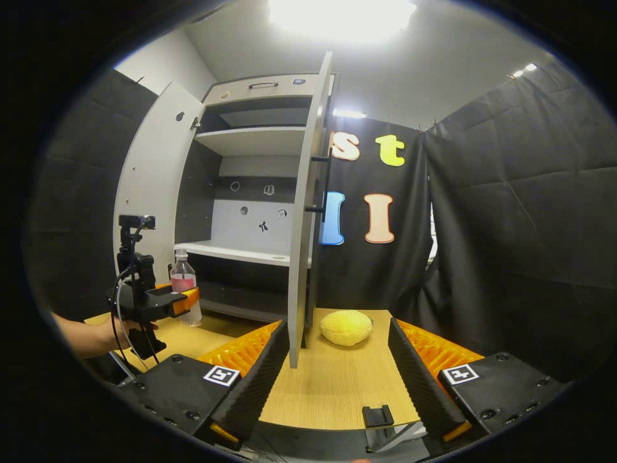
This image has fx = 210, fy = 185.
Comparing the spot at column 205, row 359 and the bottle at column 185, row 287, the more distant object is the bottle at column 185, row 287.
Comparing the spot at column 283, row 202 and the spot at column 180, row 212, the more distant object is the spot at column 283, row 202.
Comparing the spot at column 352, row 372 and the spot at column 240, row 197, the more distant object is the spot at column 240, row 197.
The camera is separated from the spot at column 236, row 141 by 642mm.
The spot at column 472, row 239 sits 671mm from the camera.
